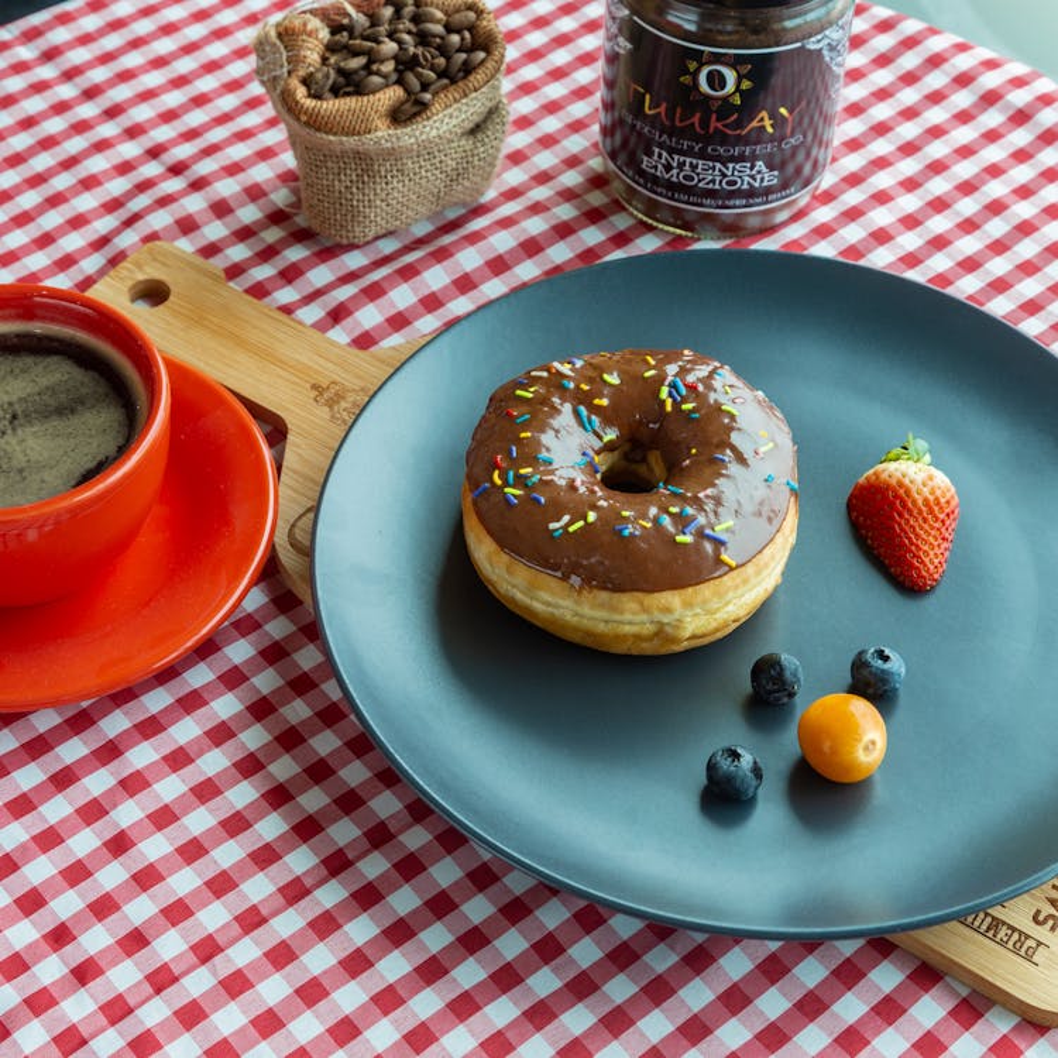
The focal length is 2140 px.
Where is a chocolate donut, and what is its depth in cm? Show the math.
Position in the image: (631, 500)
Endpoints: (464, 491), (794, 508)
Size in pixels = sqrt((794 - 464)^2 + (508 - 491)^2) = 330 px
True size: about 8.7 cm
Distance = focal length * true size / size in pixels = 2140 * 8.7 / 330 = 56.4 cm
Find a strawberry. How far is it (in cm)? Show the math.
Position in the image: (907, 514)
Endpoints: (896, 449), (920, 590)
Size in pixels = sqrt((920 - 896)^2 + (590 - 449)^2) = 143 px
True size: about 3.9 cm
Distance = focal length * true size / size in pixels = 2140 * 3.9 / 143 = 58.4 cm
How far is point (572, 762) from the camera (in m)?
0.545
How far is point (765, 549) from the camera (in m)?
0.557
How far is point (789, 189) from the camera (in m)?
0.668
